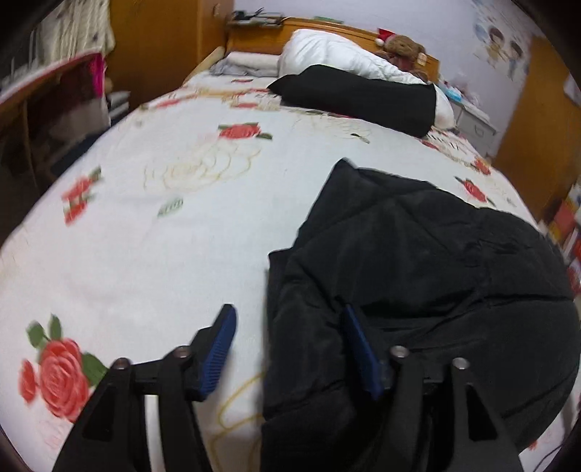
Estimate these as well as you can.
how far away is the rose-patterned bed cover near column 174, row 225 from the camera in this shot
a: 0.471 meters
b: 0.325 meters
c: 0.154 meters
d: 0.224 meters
d: 0.224 meters

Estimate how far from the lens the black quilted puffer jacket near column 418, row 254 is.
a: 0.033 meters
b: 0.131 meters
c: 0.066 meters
b: 0.131 meters

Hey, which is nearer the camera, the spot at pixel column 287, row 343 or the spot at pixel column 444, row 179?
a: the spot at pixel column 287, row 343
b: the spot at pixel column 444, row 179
a: the spot at pixel column 287, row 343

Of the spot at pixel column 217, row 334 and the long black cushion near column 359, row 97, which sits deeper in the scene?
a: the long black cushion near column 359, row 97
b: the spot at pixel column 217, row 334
a: the long black cushion near column 359, row 97

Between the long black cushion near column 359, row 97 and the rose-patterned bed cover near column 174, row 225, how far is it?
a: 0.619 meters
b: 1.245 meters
a: 0.619 meters

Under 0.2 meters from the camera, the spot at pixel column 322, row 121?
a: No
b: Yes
a: No

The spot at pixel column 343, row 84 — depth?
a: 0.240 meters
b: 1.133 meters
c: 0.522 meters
c: 0.522 meters

